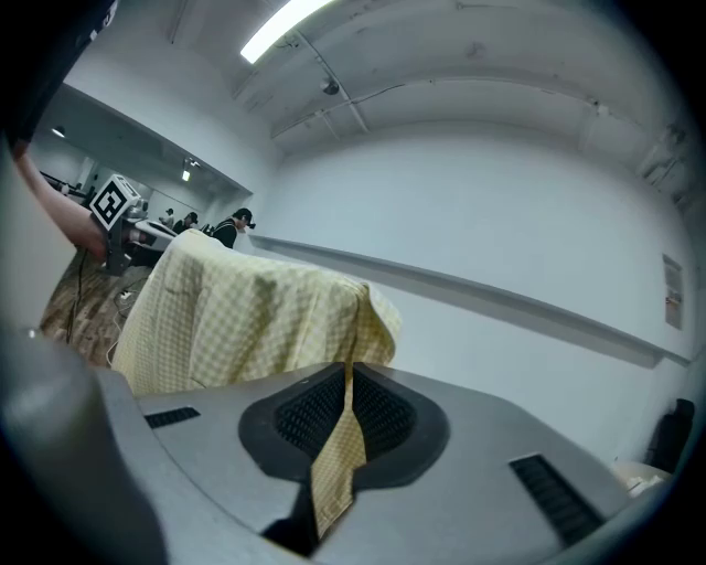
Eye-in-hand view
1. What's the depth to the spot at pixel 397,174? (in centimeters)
Approx. 125.8 cm.
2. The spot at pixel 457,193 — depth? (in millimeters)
Approx. 986 mm.
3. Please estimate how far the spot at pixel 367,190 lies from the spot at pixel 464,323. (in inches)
Approx. 51.3 in.
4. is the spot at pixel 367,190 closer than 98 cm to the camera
No.
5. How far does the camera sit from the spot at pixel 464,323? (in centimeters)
Approx. 90.4 cm.
